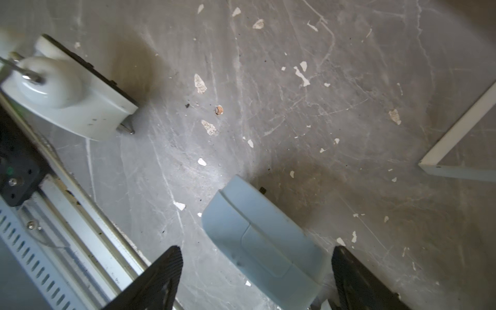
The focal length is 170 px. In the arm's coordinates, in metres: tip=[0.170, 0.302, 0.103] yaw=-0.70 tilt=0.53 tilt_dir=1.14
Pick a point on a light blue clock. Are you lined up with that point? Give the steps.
Light blue clock: pixel (242, 214)
Going straight down, the gripper lands at: (268, 210)
Error right in the picture ≈ -0.008 m
Error up in the picture ≈ 0.020 m (measured in the arm's xy plane; from this camera angle, the point appears below the landing spot)
Picture right, in the arm's axes = (cos(yaw), sin(yaw)) = (cos(-0.70), sin(-0.70)) = (0.765, -0.644)
Picture up, in the arm's axes = (-sin(yaw), cos(yaw)) = (0.644, 0.765)
Move = error right · picture right + error up · picture up = -0.008 · (0.765, -0.644) + 0.020 · (0.644, 0.765) = (0.007, 0.020) m
Goal = tip + move = (0.170, 0.302) + (0.007, 0.020) = (0.177, 0.322) m
Length of the move = √(0.007² + 0.020²) = 0.021 m
Lined up (within 0.02 m)? 0.021 ≥ 0.02, so no
